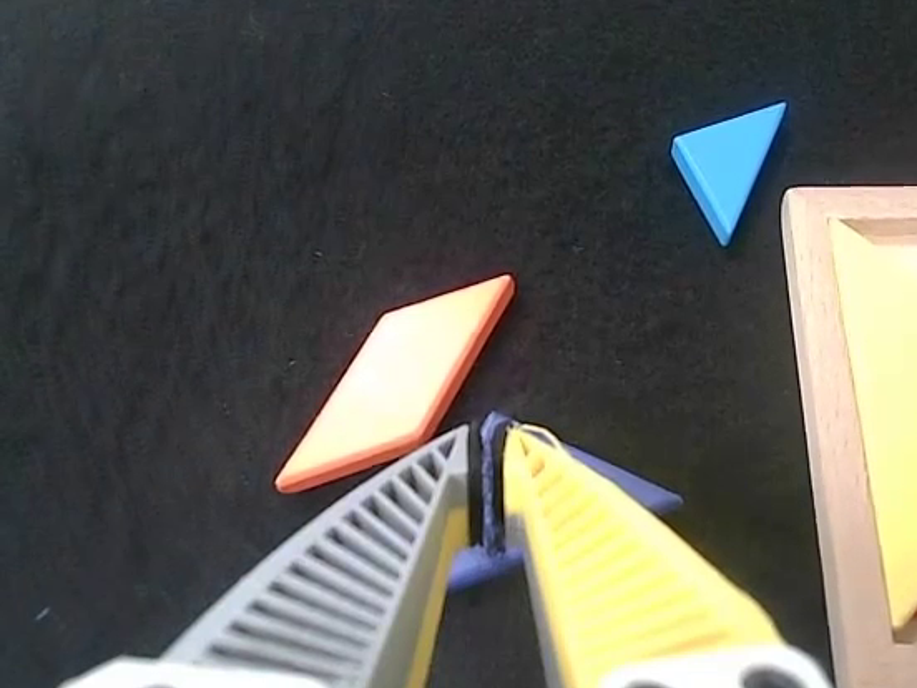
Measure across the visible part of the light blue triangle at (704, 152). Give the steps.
Physical size ≈ 2.5 cm
Endpoints: (673, 139), (758, 176)
Size in pixels = √((758 − 673)² + (176 − 139)²) = 93 px
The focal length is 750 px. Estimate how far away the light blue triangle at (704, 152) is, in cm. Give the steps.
Depth = focal length × physical size / size in pixels = 750 × 2.5 / 93 = 20.2 cm
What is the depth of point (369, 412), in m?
0.183
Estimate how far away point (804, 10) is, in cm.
23.1
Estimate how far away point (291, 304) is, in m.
0.205
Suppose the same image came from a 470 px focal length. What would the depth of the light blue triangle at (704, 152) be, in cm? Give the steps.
Depth = focal length × physical size / size in pixels = 470 × 2.5 / 93 = 12.6 cm
